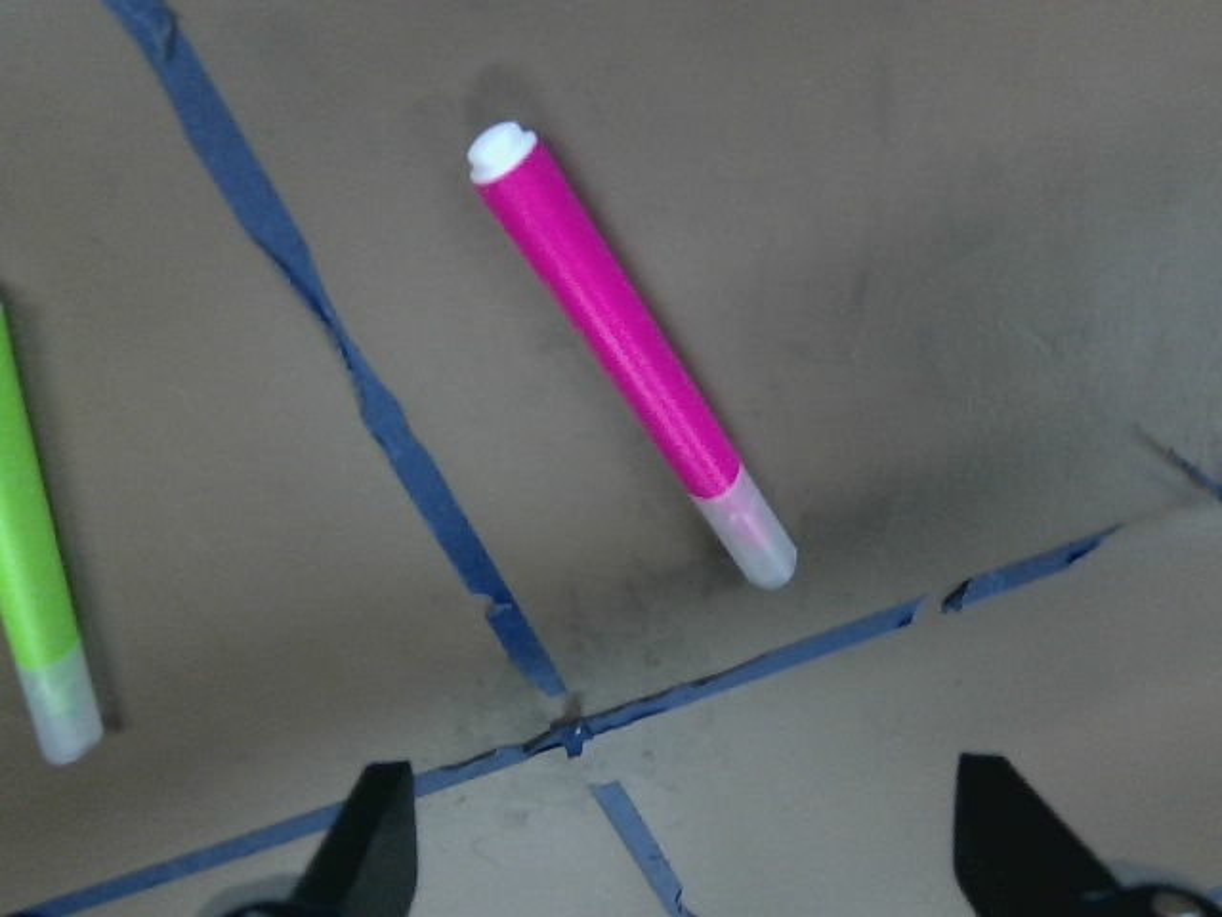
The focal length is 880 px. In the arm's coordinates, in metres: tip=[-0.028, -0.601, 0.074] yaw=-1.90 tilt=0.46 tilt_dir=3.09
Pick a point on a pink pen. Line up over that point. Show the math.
Pink pen: at (524, 190)
Going straight down, the gripper lands at: (616, 519)
Error right in the image ≈ -0.018 m
Error up in the image ≈ 0.090 m
Image right, in the arm's axes = (cos(yaw), sin(yaw)) = (cos(-1.90), sin(-1.90)) = (-0.323, -0.946)
Image up, in the arm's axes = (-sin(yaw), cos(yaw)) = (0.946, -0.323)
Move = error right × image right + error up × image up = -0.018 × (-0.323, -0.946) + 0.090 × (0.946, -0.323) = (0.091, -0.012) m
Goal = tip + move = (-0.028, -0.601) + (0.091, -0.012) = (0.063, -0.613) m
Length of the move = √(0.091² + (-0.012)²) = 0.092 m
Lined up to begin with (within 0.02 m)? 0.092 ≥ 0.02, so no
